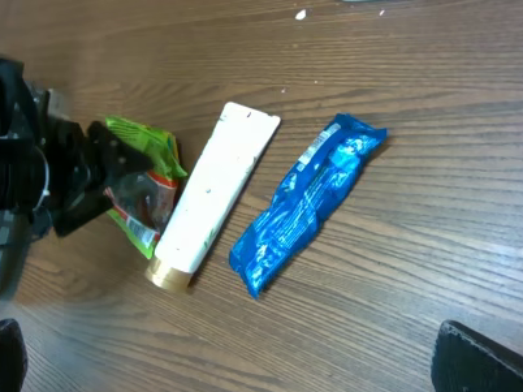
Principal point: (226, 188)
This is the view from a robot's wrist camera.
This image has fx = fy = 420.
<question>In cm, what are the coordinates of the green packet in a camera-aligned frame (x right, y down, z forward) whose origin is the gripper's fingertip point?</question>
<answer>(-9.7, -2.6, 39.5)</answer>
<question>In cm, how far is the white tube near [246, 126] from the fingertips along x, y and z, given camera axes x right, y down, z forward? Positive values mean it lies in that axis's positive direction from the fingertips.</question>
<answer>(2.2, -10.1, 36.2)</answer>
